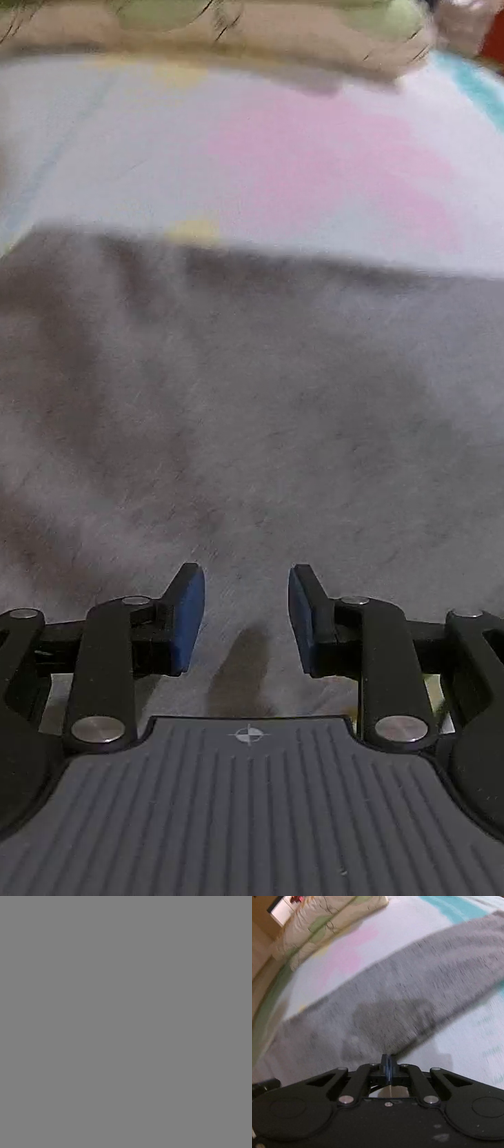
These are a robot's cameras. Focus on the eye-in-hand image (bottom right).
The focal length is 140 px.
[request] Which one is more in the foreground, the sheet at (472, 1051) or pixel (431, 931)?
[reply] The sheet at (472, 1051).
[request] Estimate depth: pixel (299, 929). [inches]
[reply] 20.1 inches.
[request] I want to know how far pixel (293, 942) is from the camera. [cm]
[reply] 56.0 centimeters.
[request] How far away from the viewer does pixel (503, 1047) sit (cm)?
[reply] 9.4 centimeters.
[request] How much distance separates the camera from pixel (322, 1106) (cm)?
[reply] 5.0 centimeters.
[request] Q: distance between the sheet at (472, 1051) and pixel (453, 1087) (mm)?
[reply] 72 millimeters.
